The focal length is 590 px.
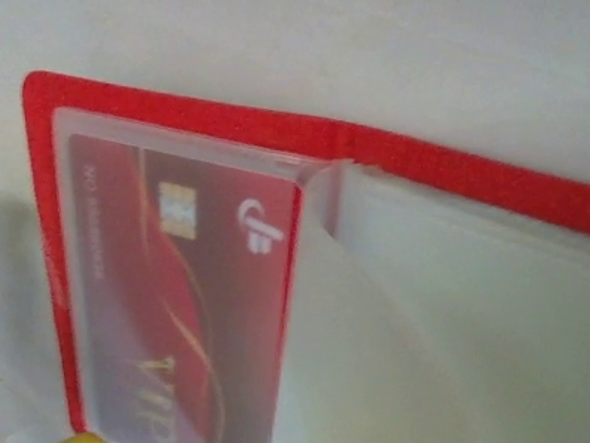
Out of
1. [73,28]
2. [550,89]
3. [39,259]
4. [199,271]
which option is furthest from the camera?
[39,259]

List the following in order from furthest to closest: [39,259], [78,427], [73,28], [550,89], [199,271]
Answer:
[39,259] > [78,427] > [73,28] > [199,271] > [550,89]

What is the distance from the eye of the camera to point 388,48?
3.70 inches

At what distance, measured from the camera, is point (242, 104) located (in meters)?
0.12

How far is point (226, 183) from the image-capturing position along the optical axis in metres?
0.11

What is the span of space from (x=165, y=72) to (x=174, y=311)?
0.05 metres

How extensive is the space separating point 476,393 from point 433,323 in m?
0.01

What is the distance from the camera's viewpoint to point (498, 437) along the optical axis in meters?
0.10

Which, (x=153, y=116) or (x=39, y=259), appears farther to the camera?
(x=39, y=259)

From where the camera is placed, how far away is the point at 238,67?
113 millimetres

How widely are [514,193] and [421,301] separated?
0.079ft

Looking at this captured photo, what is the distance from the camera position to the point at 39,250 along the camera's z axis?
7.28 inches

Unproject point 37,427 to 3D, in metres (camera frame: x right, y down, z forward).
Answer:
(-0.109, 0.087, 0.234)

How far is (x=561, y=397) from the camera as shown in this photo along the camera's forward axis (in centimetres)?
9.0

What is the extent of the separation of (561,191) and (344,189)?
1.32 inches

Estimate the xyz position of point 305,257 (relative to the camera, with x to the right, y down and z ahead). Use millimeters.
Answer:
(2, 6, 102)

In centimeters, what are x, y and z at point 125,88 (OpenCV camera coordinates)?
(-3.8, -3.0, 13.2)

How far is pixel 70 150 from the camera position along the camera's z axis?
0.12 m

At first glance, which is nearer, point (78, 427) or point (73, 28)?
point (73, 28)

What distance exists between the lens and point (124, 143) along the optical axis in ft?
0.38

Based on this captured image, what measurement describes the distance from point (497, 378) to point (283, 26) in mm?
70

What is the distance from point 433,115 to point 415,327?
3.6 cm
